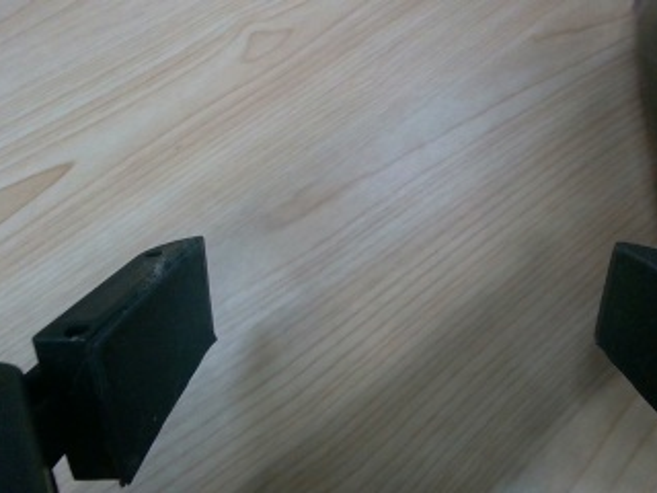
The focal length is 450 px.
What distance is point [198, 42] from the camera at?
Maybe 16 centimeters.
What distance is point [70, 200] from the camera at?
Maybe 14 centimeters.
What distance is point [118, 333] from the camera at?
Maybe 7 centimeters.
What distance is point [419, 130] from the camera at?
Maybe 14 centimeters.
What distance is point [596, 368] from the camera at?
Maybe 11 centimeters.
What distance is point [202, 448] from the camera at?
Maybe 11 centimeters.
